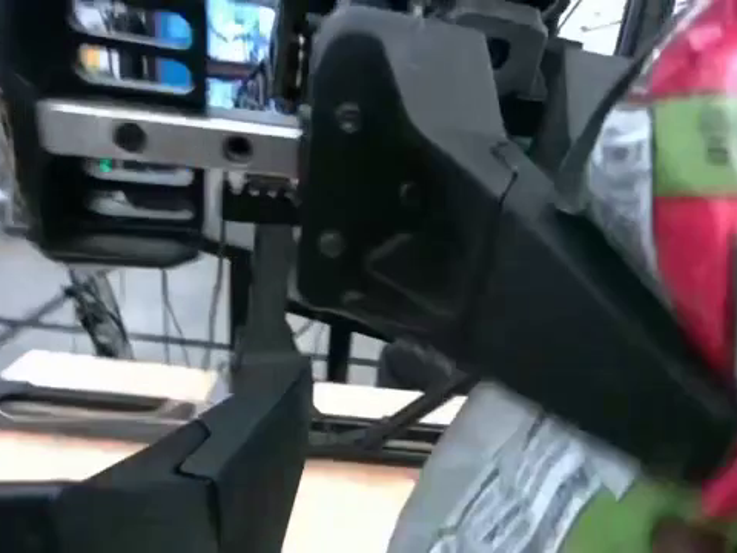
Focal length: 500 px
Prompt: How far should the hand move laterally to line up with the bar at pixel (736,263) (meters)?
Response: right by 0.03

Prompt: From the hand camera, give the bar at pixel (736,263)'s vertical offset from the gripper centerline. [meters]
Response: up by 0.04

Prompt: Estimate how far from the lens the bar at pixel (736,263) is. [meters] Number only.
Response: 0.05

